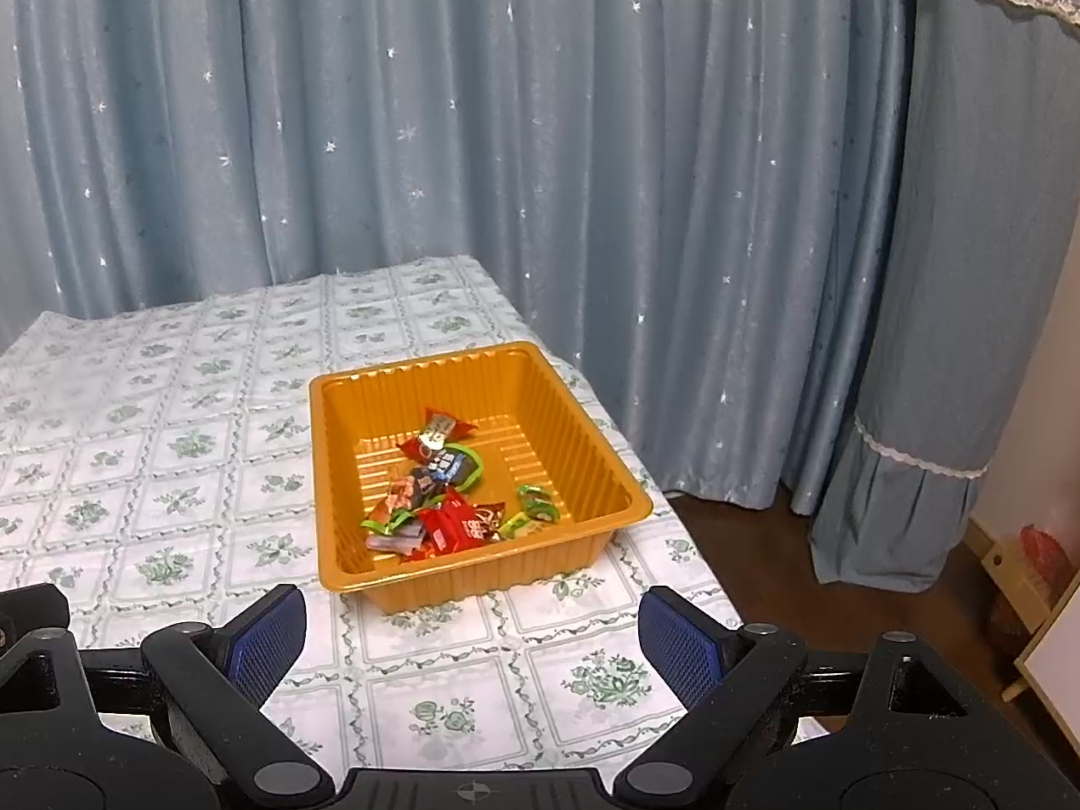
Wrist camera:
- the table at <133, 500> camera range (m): 0.540
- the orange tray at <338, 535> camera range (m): 0.408
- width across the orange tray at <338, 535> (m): 0.214
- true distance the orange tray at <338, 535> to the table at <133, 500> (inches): 10.5
